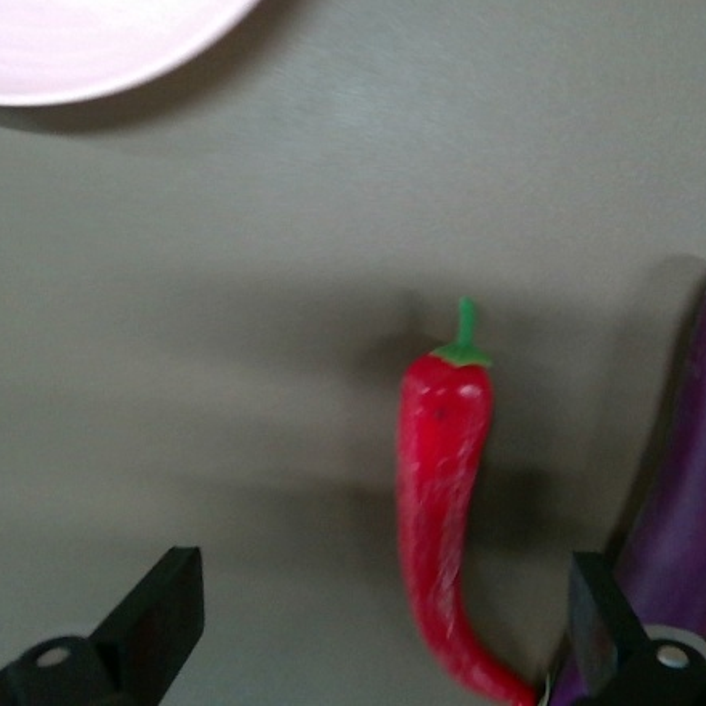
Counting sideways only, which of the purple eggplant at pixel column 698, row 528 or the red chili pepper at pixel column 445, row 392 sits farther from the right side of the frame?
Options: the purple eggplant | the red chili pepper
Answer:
the red chili pepper
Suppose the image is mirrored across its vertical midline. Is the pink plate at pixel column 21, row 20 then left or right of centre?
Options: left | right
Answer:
right
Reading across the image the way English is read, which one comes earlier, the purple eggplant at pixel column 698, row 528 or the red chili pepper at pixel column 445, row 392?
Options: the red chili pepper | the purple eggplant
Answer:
the red chili pepper
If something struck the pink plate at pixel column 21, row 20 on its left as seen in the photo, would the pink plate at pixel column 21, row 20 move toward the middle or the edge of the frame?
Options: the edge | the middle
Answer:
the middle
